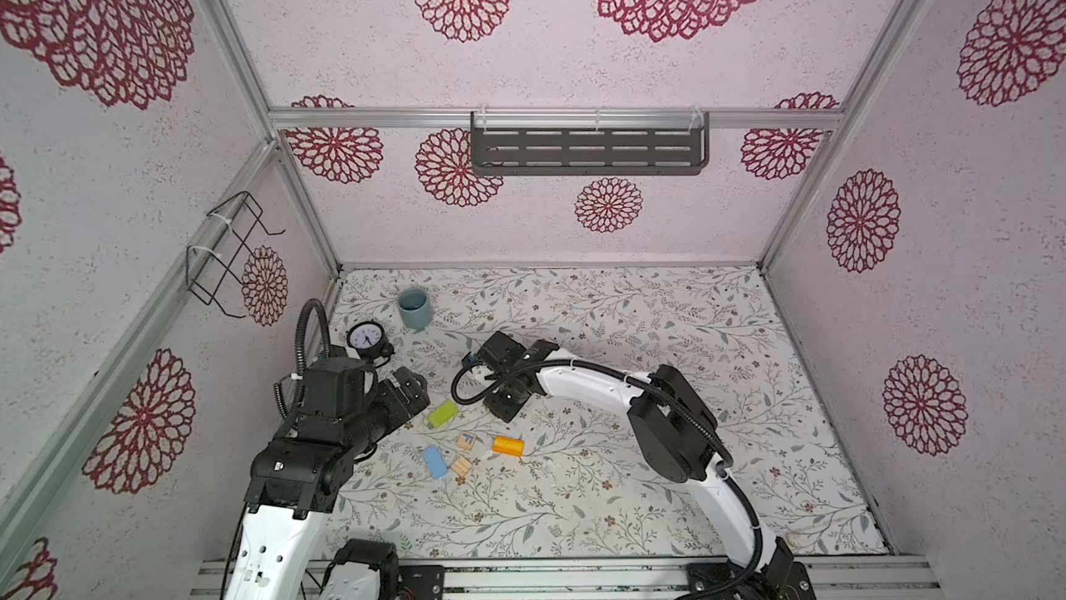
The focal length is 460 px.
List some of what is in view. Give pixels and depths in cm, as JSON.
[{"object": "natural grooved wood cube", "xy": [461, 465], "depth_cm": 87.9}, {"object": "teal ceramic cup", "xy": [416, 308], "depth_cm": 105.6}, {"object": "orange cylinder block", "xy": [514, 447], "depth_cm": 90.4}]
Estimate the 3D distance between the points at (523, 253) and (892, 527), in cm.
98.9
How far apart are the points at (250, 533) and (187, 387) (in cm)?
45.3
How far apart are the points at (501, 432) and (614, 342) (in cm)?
34.3
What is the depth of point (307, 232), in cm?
115.2
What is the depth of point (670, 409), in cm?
63.2
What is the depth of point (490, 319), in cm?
112.9
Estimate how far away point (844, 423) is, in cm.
99.5
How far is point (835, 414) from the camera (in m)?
1.016
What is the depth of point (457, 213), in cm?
115.6
